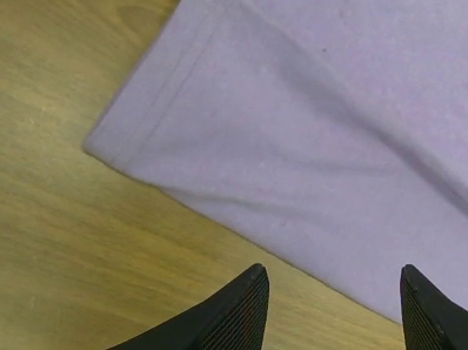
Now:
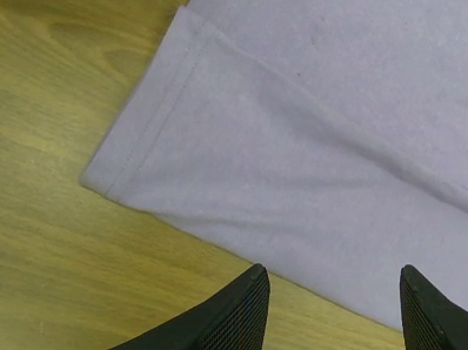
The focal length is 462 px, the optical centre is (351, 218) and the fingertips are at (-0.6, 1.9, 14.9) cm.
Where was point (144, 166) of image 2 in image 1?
[154, 136]
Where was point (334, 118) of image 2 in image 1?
[358, 99]
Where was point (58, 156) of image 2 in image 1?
[60, 118]
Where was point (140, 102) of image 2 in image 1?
[153, 65]
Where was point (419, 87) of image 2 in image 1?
[447, 74]
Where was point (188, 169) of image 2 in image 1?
[202, 142]
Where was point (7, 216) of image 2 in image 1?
[0, 179]
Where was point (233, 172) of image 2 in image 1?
[249, 149]
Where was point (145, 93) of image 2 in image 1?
[159, 55]
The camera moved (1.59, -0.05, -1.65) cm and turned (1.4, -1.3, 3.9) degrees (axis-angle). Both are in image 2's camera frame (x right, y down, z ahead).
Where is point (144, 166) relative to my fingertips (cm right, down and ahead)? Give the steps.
In image 1: (154, 136)
Lens distortion: small
With the camera's turn undone = (154, 136) rotated by (-1.4, 1.3, -3.9) degrees = (162, 161)
Parallax in x = 162 - 144 = 18 px
Pixels from centre = 162 - 351 = -189 px
Depth = (focal length × move right - pixels from centre × move ahead) / parallax = (462 × 1.59 - (-189) × (-1.65)) / 18 = (734.58 - 311.85) / 18 = 422.73 / 18 = 23.5 cm
Right of the camera = (x - centre x) × depth / focal length = (144 - 351) × 23.5 / 462 = -10.5 cm
Down from the camera = (y - centre y) × depth / focal length = (166 - 218) × 23.5 / 462 = -2.6 cm
Offset = (right, down, depth) - fingertips = (-10.5, -2.6, 23.5) - (-0.6, 1.9, 14.9) = (-9.9, -4.5, 8.6) cm
Between the fingers? no
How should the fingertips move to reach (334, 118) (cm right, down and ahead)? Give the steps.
In image 1: (358, 99)
Lens distortion: small
With the camera's turn undone = (358, 99) rotated by (-1.4, 1.3, -3.9) degrees = (361, 110)
Parallax in x = 361 - 334 = 27 px
Pixels from centre = 361 - 351 = 10 px
Depth = (focal length × move right - pixels from centre × move ahead) / parallax = (462 × 1.59 - 10 × (-1.65)) / 27 = (734.58 - (-16.5)) / 27 = 751.08 / 27 = 27.8 cm
Right of the camera = (x - centre x) × depth / focal length = (334 - 351) × 27.8 / 462 = -1.0 cm
Down from the camera = (y - centre y) × depth / focal length = (118 - 218) × 27.8 / 462 = -6.0 cm
Offset = (right, down, depth) - fingertips = (-1.0, -6.0, 27.8) - (-0.6, 1.9, 14.9) = (-0.4, -7.9, 12.9) cm
Between the fingers? no
